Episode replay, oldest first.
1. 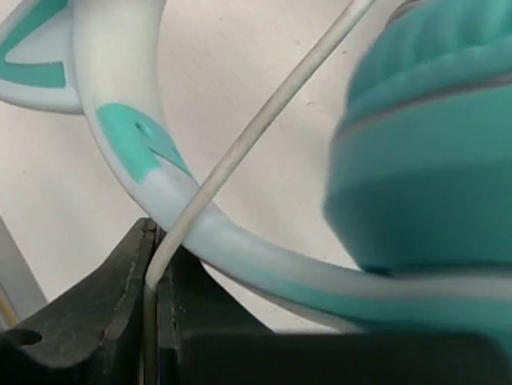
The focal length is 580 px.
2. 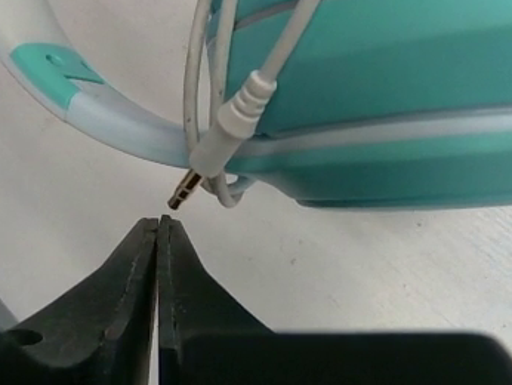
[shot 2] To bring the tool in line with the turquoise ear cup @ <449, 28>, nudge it right.
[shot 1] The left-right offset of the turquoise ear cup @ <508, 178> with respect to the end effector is 4.2 cm to the right.
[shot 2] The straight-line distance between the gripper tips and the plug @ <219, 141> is 5.3 cm.
